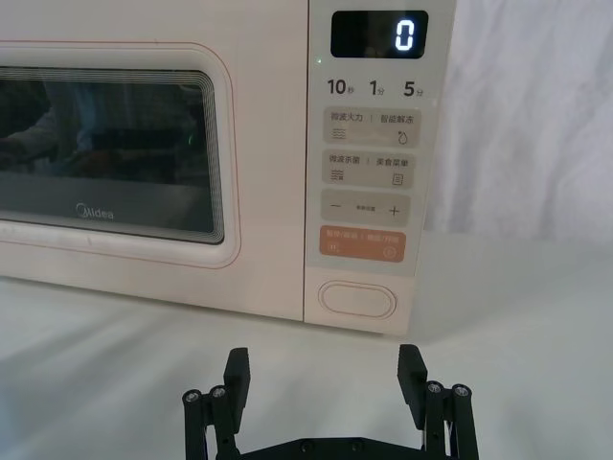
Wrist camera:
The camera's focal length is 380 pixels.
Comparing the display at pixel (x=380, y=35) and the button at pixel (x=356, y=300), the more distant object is the button.
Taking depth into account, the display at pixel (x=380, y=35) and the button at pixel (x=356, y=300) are 17.3cm apart.
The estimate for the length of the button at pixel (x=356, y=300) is 5.7cm.
